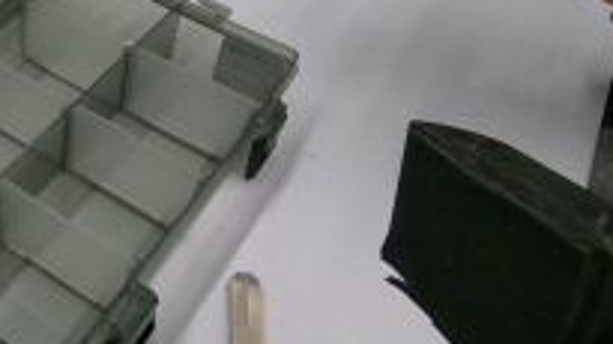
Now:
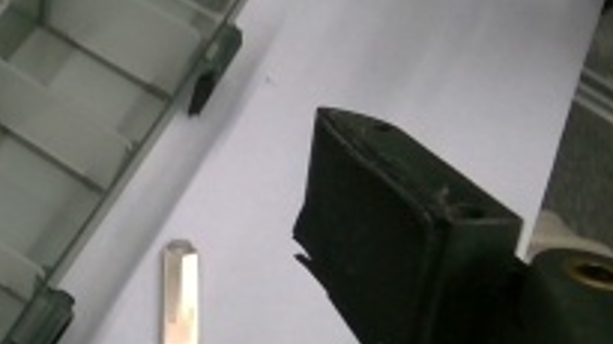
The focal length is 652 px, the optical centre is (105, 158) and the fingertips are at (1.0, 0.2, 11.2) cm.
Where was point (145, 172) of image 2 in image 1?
[207, 219]
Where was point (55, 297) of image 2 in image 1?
[141, 294]
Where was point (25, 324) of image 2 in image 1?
[116, 312]
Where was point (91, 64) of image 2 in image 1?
[163, 140]
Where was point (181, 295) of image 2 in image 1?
[249, 317]
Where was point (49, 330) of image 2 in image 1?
[140, 319]
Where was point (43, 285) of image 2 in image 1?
[132, 278]
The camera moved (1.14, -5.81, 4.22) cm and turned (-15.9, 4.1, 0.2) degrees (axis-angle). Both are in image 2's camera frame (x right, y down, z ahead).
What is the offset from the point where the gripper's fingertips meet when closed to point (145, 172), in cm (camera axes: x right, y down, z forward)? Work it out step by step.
Match in image 1: (207, 219)
Lens distortion: small
Without the rotation = (207, 219) rotated by (15.9, -4.1, -0.2) degrees = (160, 36)
Disparity in y = 36 - 172 = -136 px
Pixels from centre = 36 - 158 = -122 px
Depth = (focal length * move down - pixels from centre * move ahead) / disparity = (652 * (-5.81) - (-122) * 4.22) / (-136) = (-3788.12 - (-514.84)) / (-136) = -3273.28 / (-136) = 24.1 cm
Right of the camera = (x - centre x) * depth / focal length = (145 - 105) * 24.1 / 652 = 1.5 cm
Down from the camera = (y - centre y) * depth / focal length = (172 - 158) * 24.1 / 652 = 0.5 cm
From the fingertips = (right, down, depth) - fingertips = (1.5, 0.5, 24.1) - (1.0, 0.2, 11.2) = (0.5, 0.3, 12.9) cm
Would closing now pinch that exact spot? no
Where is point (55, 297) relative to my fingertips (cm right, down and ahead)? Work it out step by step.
Match in image 1: (141, 294)
Lens distortion: small
Without the rotation = (141, 294) rotated by (15.9, -4.1, -0.2) degrees = (94, 111)
Disparity in y = 111 - 297 = -186 px
Pixels from centre = 111 - 158 = -47 px
Depth = (focal length * move down - pixels from centre * move ahead) / disparity = (652 * (-5.81) - (-47) * 4.22) / (-186) = (-3788.12 - (-198.34)) / (-186) = -3589.78 / (-186) = 19.3 cm
Right of the camera = (x - centre x) * depth / focal length = (55 - 105) * 19.3 / 652 = -1.5 cm
Down from the camera = (y - centre y) * depth / focal length = (297 - 158) * 19.3 / 652 = 4.1 cm
From the fingertips = (right, down, depth) - fingertips = (-1.5, 4.1, 19.3) - (1.0, 0.2, 11.2) = (-2.5, 3.9, 8.1) cm
Would closing now pinch that exact spot? no
